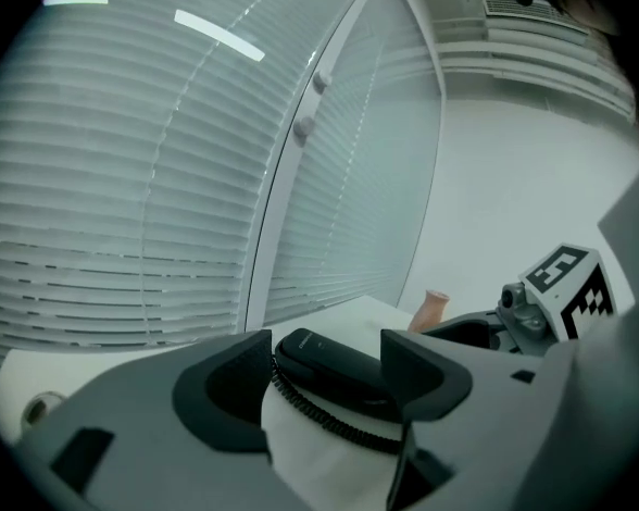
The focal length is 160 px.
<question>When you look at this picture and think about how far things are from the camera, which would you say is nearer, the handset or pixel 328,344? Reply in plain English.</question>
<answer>Between the handset and pixel 328,344, the lens is nearest to the handset.</answer>
